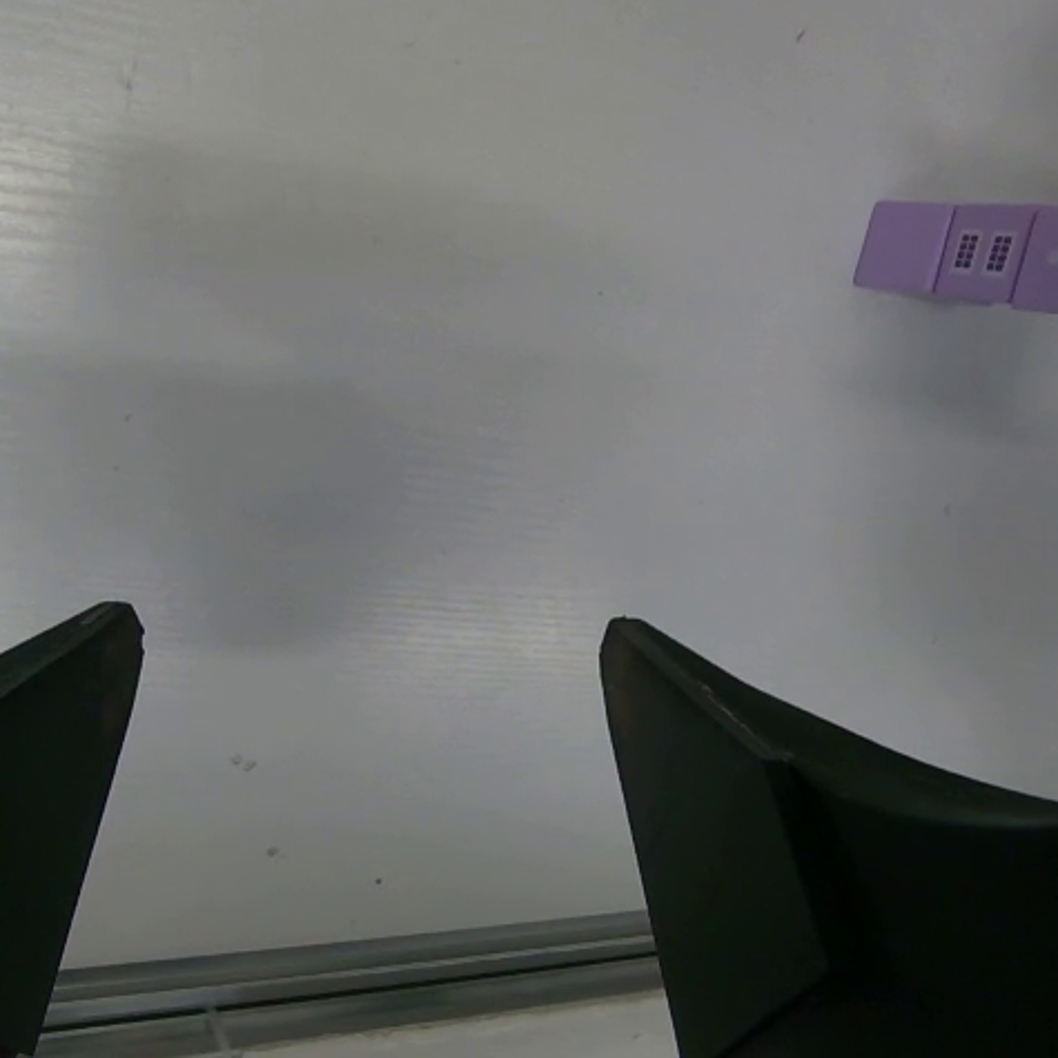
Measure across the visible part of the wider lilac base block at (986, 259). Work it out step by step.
True span ≈ 3.1 cm
Endpoints: (983, 303), (990, 205)
Span in pixels = √((990 - 983)² + (303 - 205)²) = 98 px
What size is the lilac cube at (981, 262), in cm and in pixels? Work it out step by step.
True span ≈ 3.0 cm
Endpoints: (970, 301), (999, 205)
Span in pixels = √((999 - 970)² + (301 - 205)²) = 100 px
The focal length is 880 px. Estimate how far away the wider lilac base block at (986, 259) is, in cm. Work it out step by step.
Depth = focal length · true span / span in pixels = 880 · 3.1 / 98 = 27.8 cm
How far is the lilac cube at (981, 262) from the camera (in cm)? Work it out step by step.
Depth = focal length · true span / span in pixels = 880 · 3.0 / 100 = 26.4 cm
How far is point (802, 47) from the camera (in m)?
0.283
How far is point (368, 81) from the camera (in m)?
0.245
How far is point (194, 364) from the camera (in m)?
0.255
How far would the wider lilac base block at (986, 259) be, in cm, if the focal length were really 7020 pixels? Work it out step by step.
Depth = focal length · true span / span in pixels = 7020 · 3.1 / 98 = 222.1 cm
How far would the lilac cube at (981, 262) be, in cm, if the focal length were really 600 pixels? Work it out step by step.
Depth = focal length · true span / span in pixels = 600 · 3.0 / 100 = 18.0 cm
